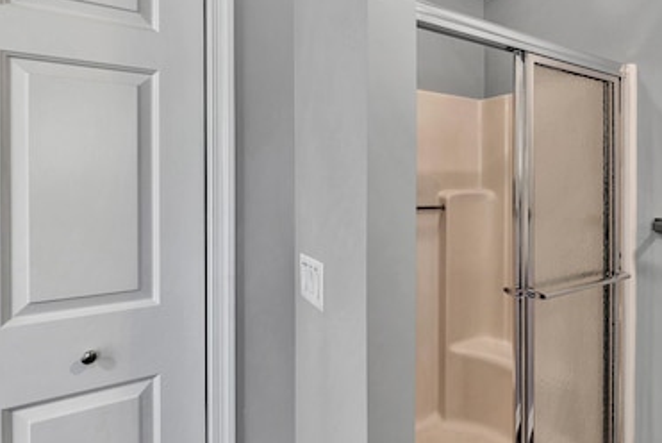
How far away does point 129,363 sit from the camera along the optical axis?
106cm

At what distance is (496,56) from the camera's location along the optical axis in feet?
6.44

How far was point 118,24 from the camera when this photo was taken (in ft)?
3.19

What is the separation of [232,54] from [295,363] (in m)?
0.79

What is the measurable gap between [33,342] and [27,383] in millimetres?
81

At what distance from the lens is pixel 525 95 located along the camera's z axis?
1207 millimetres

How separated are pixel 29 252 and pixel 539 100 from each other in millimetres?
1339

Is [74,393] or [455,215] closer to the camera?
[74,393]

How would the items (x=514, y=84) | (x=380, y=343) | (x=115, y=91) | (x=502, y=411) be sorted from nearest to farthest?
(x=380, y=343)
(x=115, y=91)
(x=514, y=84)
(x=502, y=411)

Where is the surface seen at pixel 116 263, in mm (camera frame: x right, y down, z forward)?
(-446, 83, 1031)

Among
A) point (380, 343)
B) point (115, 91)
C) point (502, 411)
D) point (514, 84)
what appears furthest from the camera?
point (502, 411)

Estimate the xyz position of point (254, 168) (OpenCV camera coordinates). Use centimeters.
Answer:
(-18, -14, 110)

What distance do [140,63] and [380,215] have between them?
649mm

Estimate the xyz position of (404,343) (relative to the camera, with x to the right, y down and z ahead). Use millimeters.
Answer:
(147, 225, 816)

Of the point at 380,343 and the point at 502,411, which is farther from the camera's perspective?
the point at 502,411

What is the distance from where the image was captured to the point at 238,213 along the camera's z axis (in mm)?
1098

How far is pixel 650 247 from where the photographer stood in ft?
4.53

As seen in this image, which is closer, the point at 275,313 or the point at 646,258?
the point at 275,313

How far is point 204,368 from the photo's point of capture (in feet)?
3.67

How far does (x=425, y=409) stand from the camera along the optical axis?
6.59 feet

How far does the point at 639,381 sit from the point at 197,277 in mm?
1547

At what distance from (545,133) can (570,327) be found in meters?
0.67

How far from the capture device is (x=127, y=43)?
0.98 m
